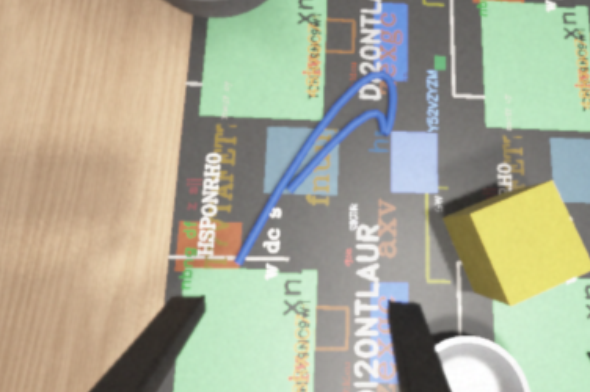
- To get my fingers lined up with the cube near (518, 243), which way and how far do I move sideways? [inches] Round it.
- right by 4 in
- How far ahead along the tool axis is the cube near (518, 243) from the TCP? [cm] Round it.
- about 14 cm
